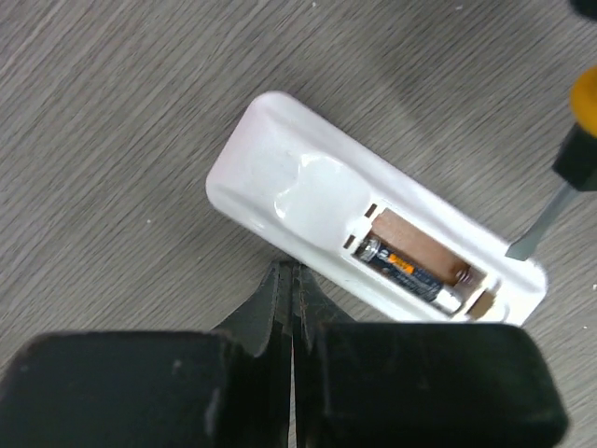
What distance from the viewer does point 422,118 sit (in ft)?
0.464

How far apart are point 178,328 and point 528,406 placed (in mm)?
153

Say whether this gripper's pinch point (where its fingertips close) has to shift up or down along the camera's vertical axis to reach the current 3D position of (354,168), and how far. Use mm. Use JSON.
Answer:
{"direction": "up", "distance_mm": 38}

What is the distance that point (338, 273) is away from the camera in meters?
0.139

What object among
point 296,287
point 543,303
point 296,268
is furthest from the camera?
point 543,303

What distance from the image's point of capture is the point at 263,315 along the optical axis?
9.0 cm

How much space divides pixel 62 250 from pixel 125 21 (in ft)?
0.316

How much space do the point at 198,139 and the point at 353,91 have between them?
0.207 feet

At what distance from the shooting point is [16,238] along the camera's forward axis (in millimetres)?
154

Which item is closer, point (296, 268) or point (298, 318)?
point (298, 318)

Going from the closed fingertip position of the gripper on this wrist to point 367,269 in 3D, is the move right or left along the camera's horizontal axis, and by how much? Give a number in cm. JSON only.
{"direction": "right", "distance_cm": 2.8}

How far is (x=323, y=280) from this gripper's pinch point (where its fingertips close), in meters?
0.015

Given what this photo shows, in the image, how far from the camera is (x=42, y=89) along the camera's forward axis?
141 mm

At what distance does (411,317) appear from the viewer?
13.9 cm

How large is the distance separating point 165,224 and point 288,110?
0.226 ft

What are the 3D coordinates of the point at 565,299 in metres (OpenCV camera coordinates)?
(0.114, 0.031, 0.155)

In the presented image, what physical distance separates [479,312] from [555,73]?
0.094 m

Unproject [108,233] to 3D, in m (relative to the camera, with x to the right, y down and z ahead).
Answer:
(-0.080, 0.003, 0.153)

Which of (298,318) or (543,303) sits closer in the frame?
(298,318)

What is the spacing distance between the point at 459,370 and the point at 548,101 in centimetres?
14.7

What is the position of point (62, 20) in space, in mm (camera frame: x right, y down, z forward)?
(-89, -77, 136)

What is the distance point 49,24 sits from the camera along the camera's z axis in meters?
0.137

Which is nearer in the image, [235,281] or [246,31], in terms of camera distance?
[246,31]

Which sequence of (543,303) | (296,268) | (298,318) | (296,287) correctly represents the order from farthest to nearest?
(543,303) > (296,268) > (296,287) > (298,318)

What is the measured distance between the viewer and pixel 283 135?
127 millimetres

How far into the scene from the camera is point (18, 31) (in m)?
0.137

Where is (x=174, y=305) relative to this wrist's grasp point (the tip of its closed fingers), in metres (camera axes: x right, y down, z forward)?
(-0.051, 0.016, 0.010)
